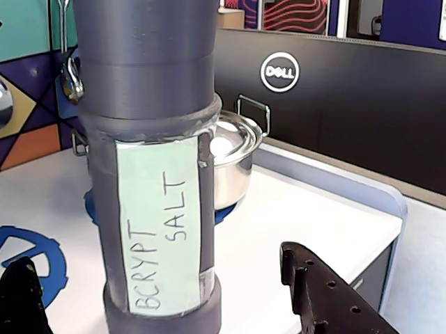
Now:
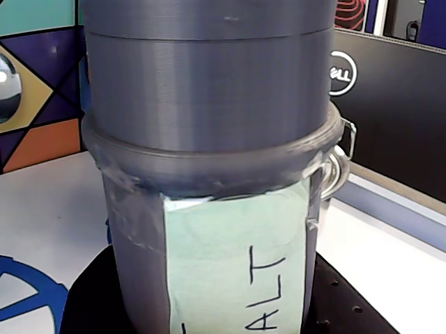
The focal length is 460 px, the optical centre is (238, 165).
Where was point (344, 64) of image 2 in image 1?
[288, 63]
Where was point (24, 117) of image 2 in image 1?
[16, 125]
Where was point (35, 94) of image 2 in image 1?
[22, 107]
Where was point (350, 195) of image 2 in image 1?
[274, 165]
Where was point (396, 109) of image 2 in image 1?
[336, 99]
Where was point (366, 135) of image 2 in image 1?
[311, 123]
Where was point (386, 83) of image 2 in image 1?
[325, 78]
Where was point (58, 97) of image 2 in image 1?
[40, 108]
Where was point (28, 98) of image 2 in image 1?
[17, 110]
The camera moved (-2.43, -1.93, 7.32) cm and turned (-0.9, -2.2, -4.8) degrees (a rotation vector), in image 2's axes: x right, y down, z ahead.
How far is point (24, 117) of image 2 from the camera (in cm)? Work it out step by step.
Match in image 1: (16, 125)
Lens distortion: too large to triangulate
Depth ≈ 25.1 cm
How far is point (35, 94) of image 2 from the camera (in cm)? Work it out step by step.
Match in image 1: (22, 107)
Lens distortion: too large to triangulate
Depth ≈ 25.1 cm
